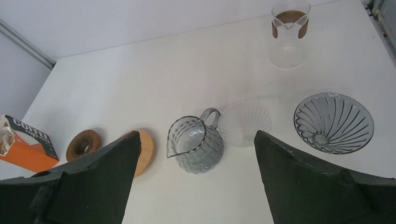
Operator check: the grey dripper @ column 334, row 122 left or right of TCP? right
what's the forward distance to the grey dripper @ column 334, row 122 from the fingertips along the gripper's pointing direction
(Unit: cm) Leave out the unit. 12.6
